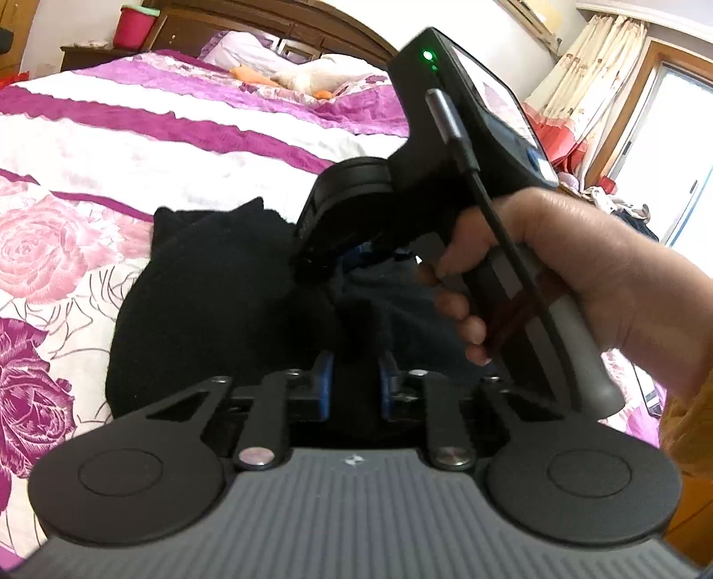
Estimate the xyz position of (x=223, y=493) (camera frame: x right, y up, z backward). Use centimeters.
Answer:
(-2.4, -3.8, -4.8)

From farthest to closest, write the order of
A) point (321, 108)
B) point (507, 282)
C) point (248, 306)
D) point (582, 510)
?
point (321, 108) → point (248, 306) → point (507, 282) → point (582, 510)

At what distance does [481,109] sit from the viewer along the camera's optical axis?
115 mm

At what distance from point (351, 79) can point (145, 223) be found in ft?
4.278

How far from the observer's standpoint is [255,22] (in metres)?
1.451

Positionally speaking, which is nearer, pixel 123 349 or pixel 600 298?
pixel 600 298

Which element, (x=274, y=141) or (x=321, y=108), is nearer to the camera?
(x=274, y=141)

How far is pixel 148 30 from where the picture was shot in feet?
3.862

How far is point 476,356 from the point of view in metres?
0.150

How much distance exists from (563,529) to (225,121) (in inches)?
28.01

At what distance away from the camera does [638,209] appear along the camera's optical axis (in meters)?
1.484

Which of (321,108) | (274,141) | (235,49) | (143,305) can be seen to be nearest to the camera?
(143,305)

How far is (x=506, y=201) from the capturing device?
123mm

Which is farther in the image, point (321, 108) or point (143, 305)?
point (321, 108)

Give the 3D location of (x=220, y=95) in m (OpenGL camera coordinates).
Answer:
(-0.422, 0.576, -0.865)

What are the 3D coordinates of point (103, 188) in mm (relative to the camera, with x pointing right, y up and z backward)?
(-241, 88, -244)

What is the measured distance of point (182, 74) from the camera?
0.995m

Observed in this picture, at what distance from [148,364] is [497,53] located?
275.8 cm

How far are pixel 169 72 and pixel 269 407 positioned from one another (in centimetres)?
135.7

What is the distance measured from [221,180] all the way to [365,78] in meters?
1.091

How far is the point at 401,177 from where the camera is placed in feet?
0.458

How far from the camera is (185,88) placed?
0.791m

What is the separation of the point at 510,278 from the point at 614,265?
4.6 centimetres
